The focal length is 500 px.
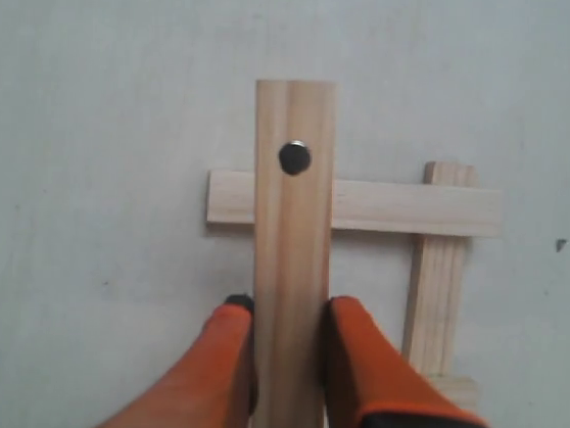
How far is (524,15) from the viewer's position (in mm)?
199

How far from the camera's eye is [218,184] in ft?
0.56

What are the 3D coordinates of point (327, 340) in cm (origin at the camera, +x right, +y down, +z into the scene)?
(0.8, 2.3, 9.4)

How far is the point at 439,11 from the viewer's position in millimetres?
190

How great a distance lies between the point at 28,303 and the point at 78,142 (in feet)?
0.18

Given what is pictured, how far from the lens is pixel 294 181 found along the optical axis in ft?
0.32

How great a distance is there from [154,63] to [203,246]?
2.50 inches

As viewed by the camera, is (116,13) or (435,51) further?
(435,51)

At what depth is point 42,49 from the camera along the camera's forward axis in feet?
0.51

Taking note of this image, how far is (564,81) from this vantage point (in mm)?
208

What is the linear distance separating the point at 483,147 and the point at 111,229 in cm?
14.4

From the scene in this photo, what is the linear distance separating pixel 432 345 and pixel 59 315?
0.445ft

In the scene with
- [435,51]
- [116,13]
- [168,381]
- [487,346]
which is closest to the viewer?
[168,381]

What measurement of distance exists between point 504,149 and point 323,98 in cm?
13.7

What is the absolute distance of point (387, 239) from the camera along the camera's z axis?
195mm

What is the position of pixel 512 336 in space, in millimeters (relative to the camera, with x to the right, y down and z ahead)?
(96, 52, 215)

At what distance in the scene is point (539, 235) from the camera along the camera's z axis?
8.39 inches

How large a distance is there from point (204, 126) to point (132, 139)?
2.4cm

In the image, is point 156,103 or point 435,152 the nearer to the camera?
point 156,103

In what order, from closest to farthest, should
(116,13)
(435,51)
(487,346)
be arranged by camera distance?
(116,13)
(435,51)
(487,346)

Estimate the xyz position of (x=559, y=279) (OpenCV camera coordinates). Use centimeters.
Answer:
(11.9, 2.8, 21.9)

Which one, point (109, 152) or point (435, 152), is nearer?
point (109, 152)

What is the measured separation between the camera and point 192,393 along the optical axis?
7.3cm
